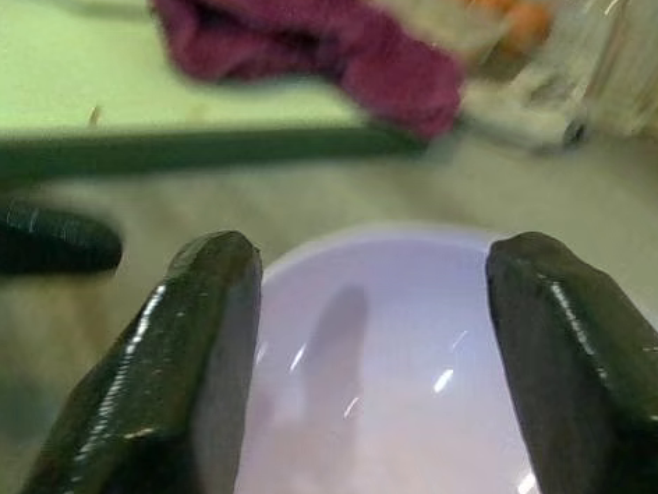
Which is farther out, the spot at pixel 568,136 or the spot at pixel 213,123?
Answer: The spot at pixel 568,136.
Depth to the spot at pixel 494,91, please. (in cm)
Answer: Approx. 44.2 centimetres.
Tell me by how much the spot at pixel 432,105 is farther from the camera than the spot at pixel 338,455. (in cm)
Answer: Approx. 17.3 centimetres.
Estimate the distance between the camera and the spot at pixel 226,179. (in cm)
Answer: Approx. 31.2 centimetres.
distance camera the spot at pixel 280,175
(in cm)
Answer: Approx. 32.4 centimetres.
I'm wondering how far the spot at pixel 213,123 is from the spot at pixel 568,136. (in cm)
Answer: Approx. 26.0 centimetres.
